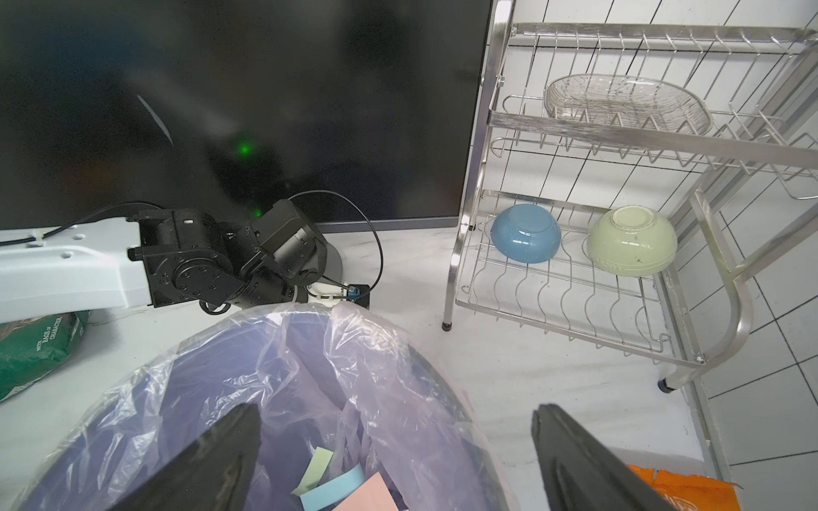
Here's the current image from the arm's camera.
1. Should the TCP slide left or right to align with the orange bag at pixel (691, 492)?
right
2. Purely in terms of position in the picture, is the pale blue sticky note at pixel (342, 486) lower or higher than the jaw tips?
Lower
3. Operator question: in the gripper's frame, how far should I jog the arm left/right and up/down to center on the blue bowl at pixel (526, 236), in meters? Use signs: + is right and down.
(+0.212, +0.099)
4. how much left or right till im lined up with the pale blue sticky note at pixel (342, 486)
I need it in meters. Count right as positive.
-0.053
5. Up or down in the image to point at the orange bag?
down
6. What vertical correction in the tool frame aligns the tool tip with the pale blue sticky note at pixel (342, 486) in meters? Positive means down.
+0.211
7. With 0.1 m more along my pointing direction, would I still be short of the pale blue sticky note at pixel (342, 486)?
No
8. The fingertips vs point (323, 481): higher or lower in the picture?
Higher
